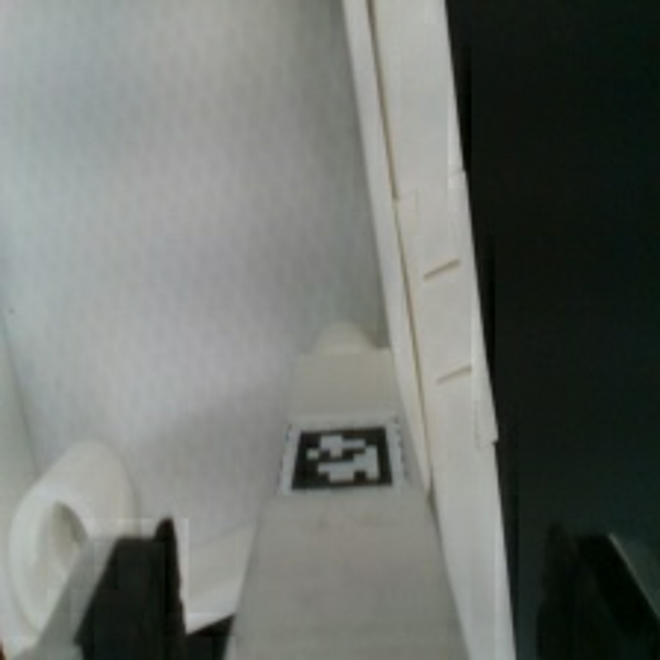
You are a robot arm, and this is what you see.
Q: i need the depth for the round socket at <60, 537>
I need it in m. Leave out the unit.
A: 0.178
Q: Q: distance between the point at <458, 549> and the point at <399, 352> (m)? Leave out the unit.
A: 0.044
Q: Need to know the nearer one: the point at <231, 537> or the point at <399, 352>.
A: point at <399, 352>
Q: I want to know how far the panel at <148, 237> is from the camera. I need it in m. Leave out the unit.
A: 0.172
